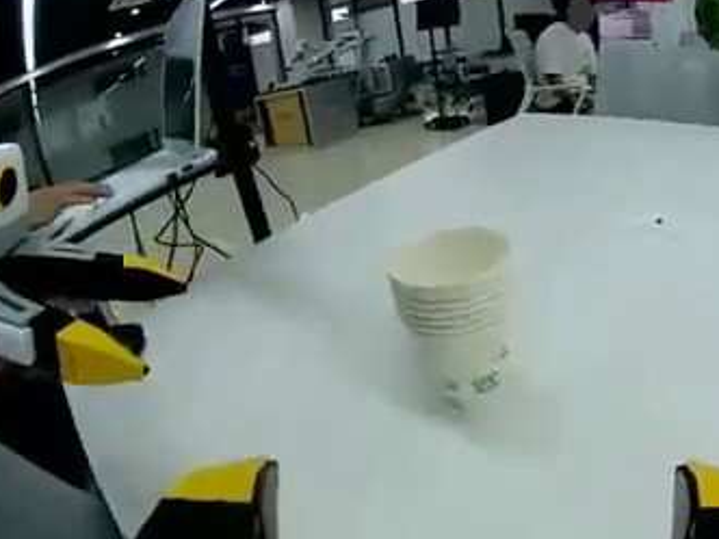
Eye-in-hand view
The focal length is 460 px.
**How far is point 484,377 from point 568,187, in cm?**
46.0 cm

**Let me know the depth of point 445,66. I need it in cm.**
466.4 cm

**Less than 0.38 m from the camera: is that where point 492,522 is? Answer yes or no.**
Yes

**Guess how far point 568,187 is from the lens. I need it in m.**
0.619 m

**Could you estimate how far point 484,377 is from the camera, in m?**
0.272 m

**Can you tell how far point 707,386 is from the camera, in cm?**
24.4 cm

